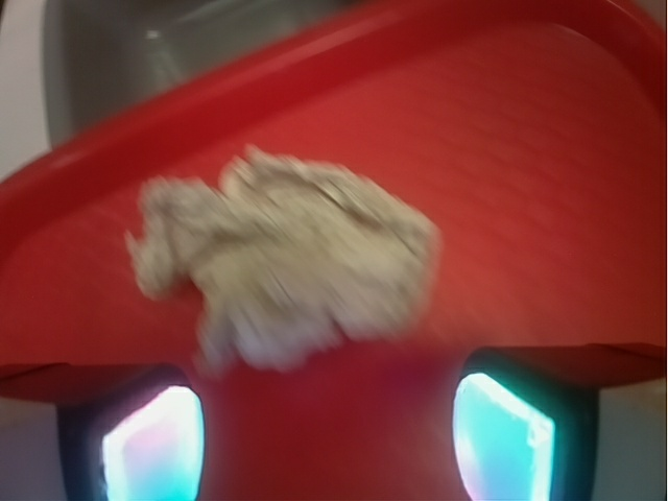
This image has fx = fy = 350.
Input: What's farther from the viewpoint: pixel 125,300 or pixel 65,80?
Output: pixel 65,80
Input: does the camera sit more than 0.08 m from pixel 124,288
Reply YES or NO.
Output: YES
Input: Estimate the true distance between pixel 125,300 and pixel 590,317. Roughly is fine.
Output: 0.15 m
Input: camera to pixel 590,317 distance pls
Roughly is fine.
Output: 0.10 m
